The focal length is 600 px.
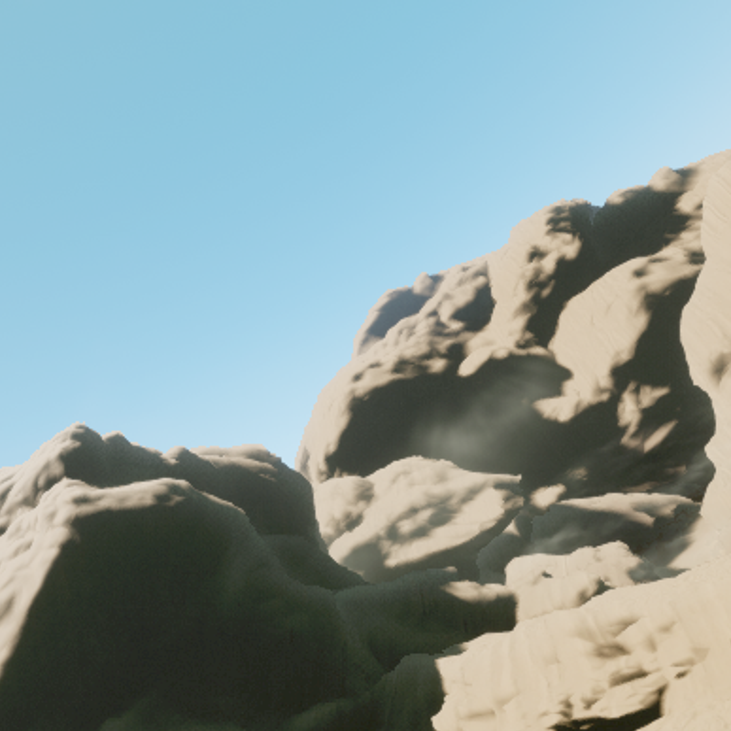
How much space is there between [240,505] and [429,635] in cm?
2579

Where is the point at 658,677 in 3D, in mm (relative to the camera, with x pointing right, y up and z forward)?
(9734, -10353, 22308)

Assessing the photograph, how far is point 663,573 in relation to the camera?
7095cm

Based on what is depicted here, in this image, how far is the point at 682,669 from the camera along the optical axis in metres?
22.0

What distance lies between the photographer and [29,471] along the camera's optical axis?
49.1 metres

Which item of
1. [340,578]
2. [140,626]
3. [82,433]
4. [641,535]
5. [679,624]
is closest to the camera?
[679,624]

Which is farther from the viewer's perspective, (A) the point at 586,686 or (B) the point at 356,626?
(B) the point at 356,626

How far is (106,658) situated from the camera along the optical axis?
34.4 meters

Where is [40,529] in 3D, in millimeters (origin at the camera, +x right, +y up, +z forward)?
(-21235, -10469, 39191)

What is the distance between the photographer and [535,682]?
2450cm

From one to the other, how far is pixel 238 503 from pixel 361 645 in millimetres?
26579

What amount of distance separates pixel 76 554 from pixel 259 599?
11.8m

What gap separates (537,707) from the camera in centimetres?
2294

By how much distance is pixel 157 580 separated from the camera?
36.6m

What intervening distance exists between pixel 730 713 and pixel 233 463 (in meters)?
55.4

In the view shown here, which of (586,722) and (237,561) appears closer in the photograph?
(586,722)

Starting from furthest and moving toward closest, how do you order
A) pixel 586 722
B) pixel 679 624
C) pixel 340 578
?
pixel 340 578, pixel 679 624, pixel 586 722

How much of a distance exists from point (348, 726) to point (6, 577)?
70.7 ft

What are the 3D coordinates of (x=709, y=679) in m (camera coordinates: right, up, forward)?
(10.82, -9.84, 21.19)

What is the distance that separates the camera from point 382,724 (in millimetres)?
32050

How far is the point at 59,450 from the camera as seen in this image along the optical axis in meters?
49.2

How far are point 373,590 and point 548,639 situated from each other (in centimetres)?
2672
